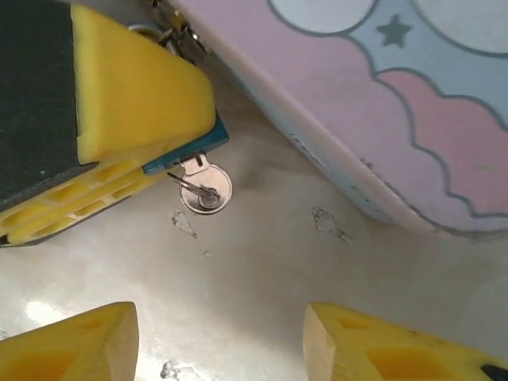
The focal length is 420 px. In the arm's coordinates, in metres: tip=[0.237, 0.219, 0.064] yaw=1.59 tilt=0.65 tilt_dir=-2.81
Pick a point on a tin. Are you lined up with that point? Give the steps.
Tin: pixel (387, 67)
Spot straight below the gripper: (254, 290)
Gap right in the image ≈ 0.035 m
Gap up in the image ≈ 0.049 m
Image right, in the arm's axes = (cos(yaw), sin(yaw)) = (cos(1.59), sin(1.59)) = (-0.019, 1.000)
Image up, in the arm's axes = (-sin(yaw), cos(yaw)) = (-1.000, -0.019)
Move = gap right × image right + gap up × image up = 0.035 × (-0.019, 1.000) + 0.049 × (-1.000, -0.019) = (-0.050, 0.034) m
Goal = tip + move = (0.237, 0.219) + (-0.050, 0.034) = (0.187, 0.253) m
Length of the move = √((-0.050)² + 0.034²) = 0.060 m
Lined up (within 0.02 m)? 0.060 ≥ 0.02, so no
